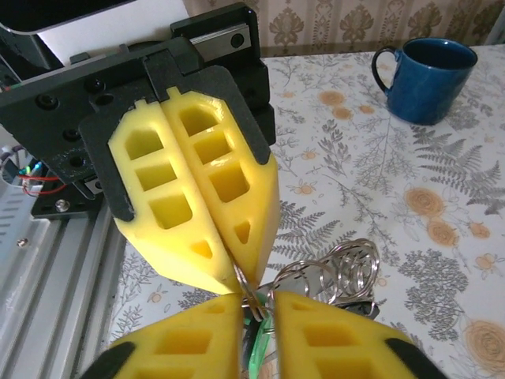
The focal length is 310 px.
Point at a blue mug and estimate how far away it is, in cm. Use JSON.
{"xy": [424, 71], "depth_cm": 36.7}
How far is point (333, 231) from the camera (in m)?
0.314
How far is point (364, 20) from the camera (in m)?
0.610
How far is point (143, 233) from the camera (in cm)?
8.7
